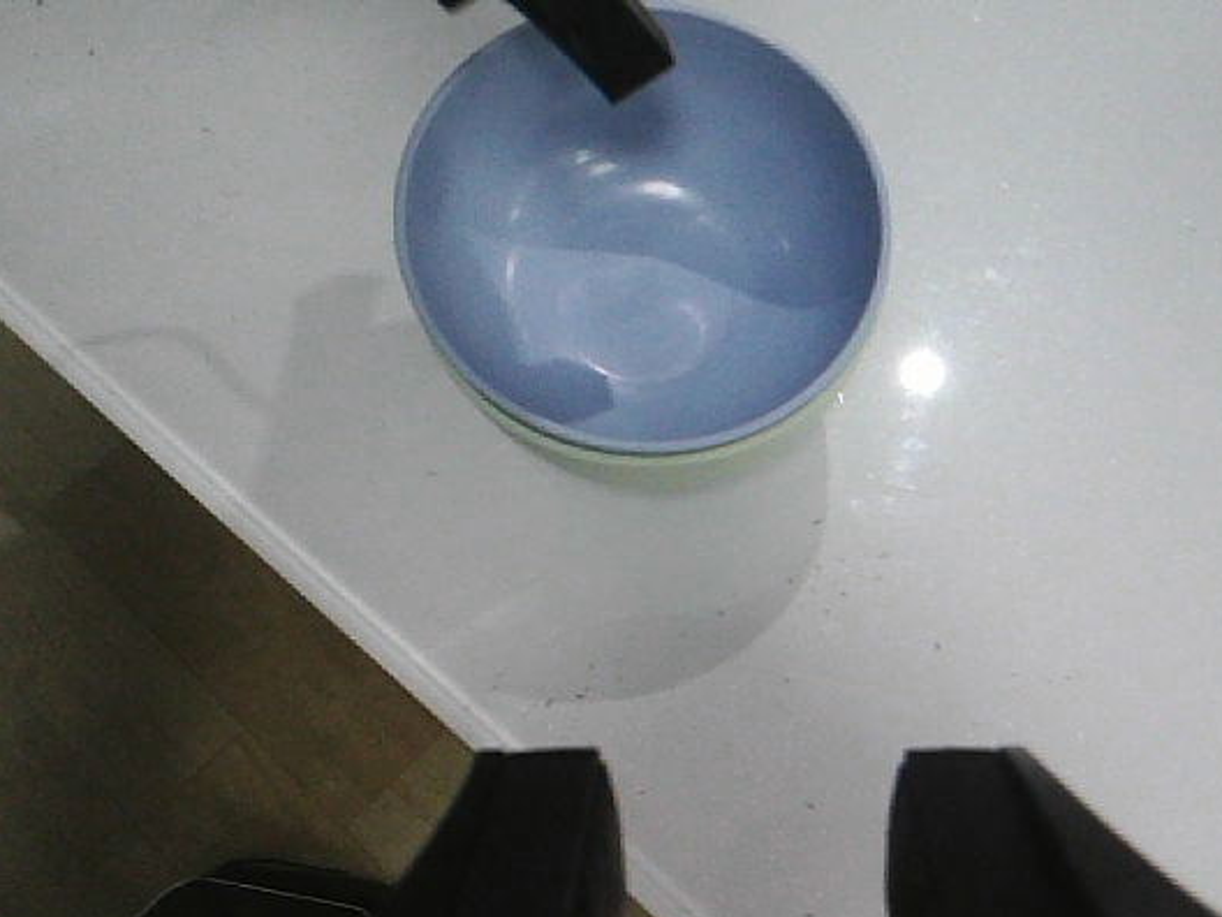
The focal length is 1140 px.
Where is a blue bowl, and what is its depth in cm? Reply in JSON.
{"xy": [644, 272], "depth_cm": 36.7}
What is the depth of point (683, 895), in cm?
31.1
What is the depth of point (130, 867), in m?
1.07
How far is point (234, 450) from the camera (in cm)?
36.3
